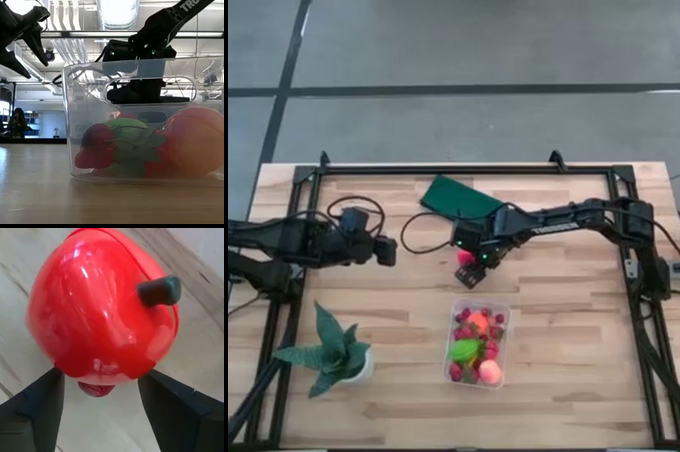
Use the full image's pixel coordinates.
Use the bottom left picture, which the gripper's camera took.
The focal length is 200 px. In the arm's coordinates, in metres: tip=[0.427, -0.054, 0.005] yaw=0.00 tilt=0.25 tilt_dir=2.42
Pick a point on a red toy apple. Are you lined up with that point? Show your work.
Red toy apple: at (102, 309)
Going straight down, the gripper lands at: (107, 374)
Error right in the image ≈ 0.002 m
Error up in the image ≈ 0.036 m
Image right, in the arm's axes = (cos(yaw), sin(yaw)) = (cos(0.00), sin(0.00)) = (1.000, 0.000)
Image up, in the arm's axes = (-sin(yaw), cos(yaw)) = (0.000, 1.000)
Move = error right × image right + error up × image up = 0.002 × (1.000, 0.000) + 0.036 × (0.000, 1.000) = (0.002, 0.036) m
New position = tip + move = (0.427, -0.054) + (0.002, 0.036) = (0.429, -0.018) m
Length of the move = √(0.002² + 0.036²) = 0.036 m
Lined up (within 0.02 m)? 0.036 ≥ 0.02, so no
